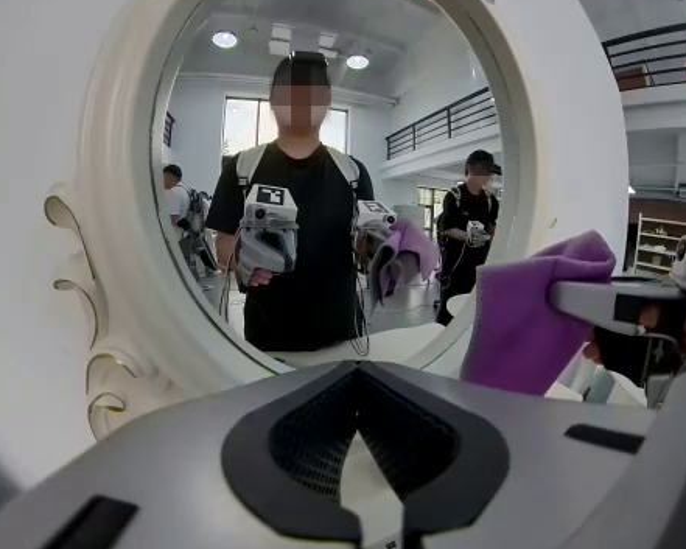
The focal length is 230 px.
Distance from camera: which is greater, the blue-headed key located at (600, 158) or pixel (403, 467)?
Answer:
No blue-headed key in view.
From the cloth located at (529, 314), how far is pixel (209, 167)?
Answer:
237.2 in.
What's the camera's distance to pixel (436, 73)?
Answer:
144.1 in.
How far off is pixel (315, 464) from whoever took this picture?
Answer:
3.1 in.
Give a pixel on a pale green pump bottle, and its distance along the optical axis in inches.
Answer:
Not in view.
